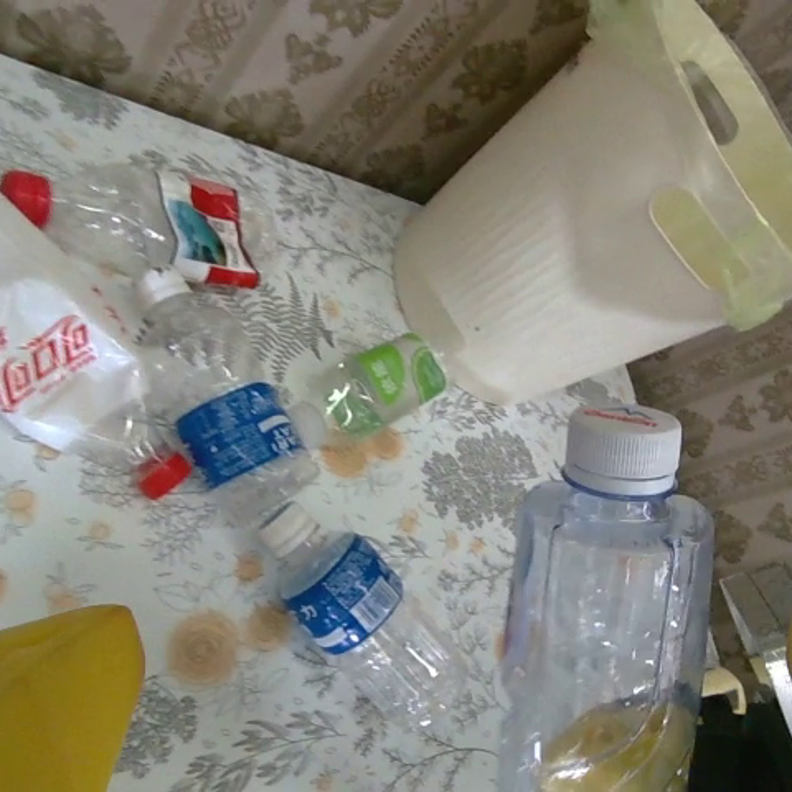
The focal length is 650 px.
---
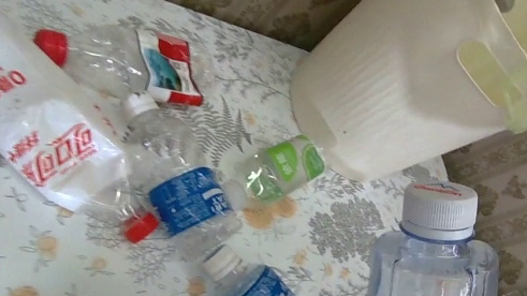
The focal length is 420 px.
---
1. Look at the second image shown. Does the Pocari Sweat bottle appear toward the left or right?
Left.
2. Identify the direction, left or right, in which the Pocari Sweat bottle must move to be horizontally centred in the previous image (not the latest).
Right.
